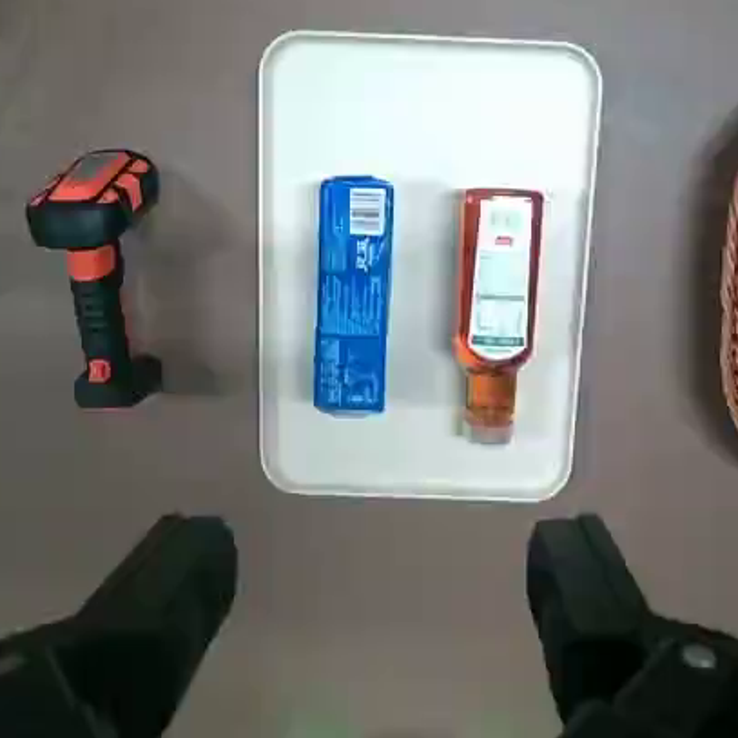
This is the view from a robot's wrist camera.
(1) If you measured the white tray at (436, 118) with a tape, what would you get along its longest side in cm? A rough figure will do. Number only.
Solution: 38
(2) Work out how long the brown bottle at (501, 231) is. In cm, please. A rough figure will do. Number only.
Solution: 20
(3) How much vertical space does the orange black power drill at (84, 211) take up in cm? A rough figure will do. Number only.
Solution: 9
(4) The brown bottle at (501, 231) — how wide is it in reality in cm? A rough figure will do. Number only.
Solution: 5
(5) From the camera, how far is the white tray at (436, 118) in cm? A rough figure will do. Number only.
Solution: 55
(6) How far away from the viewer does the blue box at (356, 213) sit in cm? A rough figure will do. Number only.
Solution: 51
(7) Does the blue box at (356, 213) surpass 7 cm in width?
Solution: Nope
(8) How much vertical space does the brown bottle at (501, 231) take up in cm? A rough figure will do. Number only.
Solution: 6
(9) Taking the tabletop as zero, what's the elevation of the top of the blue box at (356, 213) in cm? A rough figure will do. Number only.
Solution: 6
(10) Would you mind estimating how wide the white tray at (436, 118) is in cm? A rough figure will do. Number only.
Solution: 26
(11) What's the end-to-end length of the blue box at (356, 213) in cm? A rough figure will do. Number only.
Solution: 18
